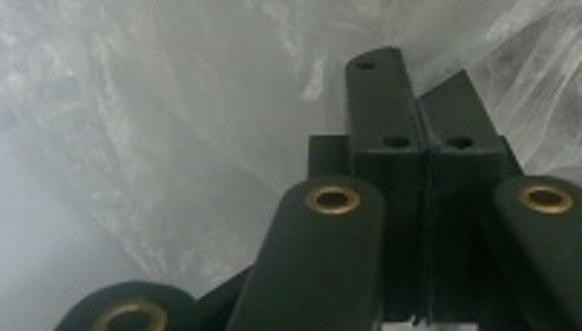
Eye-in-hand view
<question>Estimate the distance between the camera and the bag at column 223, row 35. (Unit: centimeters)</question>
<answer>14.8 centimetres</answer>
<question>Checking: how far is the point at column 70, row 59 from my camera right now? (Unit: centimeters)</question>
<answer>14.1 centimetres</answer>
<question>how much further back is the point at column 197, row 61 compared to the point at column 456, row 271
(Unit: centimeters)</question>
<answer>6.2 centimetres</answer>
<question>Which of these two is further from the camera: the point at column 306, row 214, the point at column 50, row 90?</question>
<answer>the point at column 50, row 90</answer>
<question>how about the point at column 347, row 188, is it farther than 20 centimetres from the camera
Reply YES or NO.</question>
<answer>NO</answer>
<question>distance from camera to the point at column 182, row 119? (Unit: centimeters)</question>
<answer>14.2 centimetres</answer>
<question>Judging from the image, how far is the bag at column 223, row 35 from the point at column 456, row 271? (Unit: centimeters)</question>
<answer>8.6 centimetres</answer>
